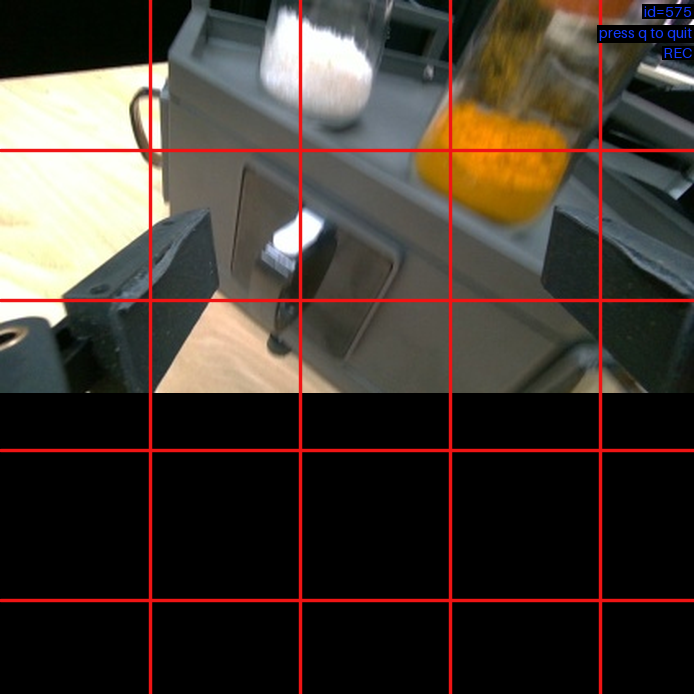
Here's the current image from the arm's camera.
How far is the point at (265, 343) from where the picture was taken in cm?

21.5 centimetres.

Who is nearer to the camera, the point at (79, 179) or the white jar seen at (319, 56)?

The white jar seen at (319, 56).

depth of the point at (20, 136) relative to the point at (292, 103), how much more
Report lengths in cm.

9.7 centimetres.

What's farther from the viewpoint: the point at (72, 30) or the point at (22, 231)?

The point at (72, 30).

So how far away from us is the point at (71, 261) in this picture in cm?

21.1 centimetres.

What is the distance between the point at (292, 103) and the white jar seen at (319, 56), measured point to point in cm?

2.8 centimetres.

